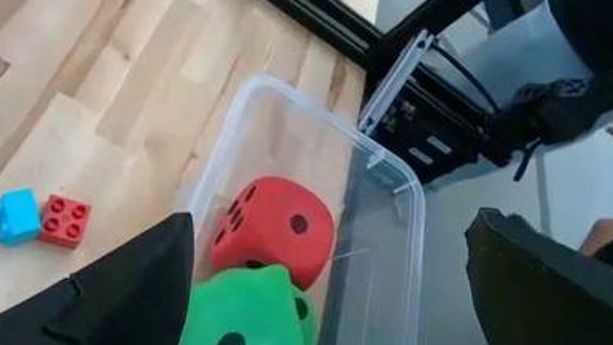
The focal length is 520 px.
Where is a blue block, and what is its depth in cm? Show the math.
Pixel: (16, 210)
Edge pixels: (11, 193), (22, 243)
Apparent span = √((22 − 11)² + (243 − 193)²) = 51 px
True span ≈ 3.6 cm
Distance = focal length × true span ÷ apparent span = 520 × 3.6 ÷ 51 = 36.7 cm
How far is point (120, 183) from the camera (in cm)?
45.0
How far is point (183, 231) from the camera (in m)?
0.097
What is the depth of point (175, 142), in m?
0.501
